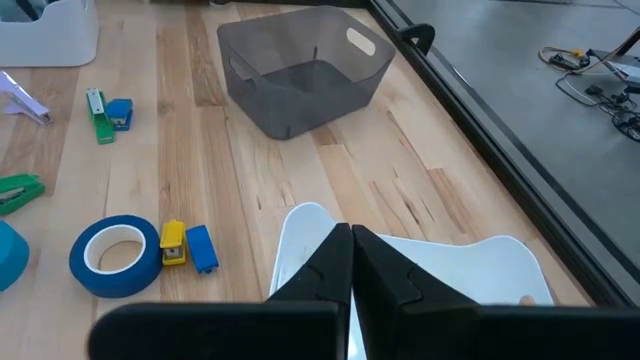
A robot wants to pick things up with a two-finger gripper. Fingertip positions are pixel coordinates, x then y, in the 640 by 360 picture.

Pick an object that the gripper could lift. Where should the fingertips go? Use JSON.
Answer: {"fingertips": [[163, 209], [186, 289]]}

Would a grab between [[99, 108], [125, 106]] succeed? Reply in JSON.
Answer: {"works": false, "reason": "too_narrow"}

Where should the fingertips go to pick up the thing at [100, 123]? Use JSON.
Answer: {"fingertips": [[81, 120], [144, 109]]}

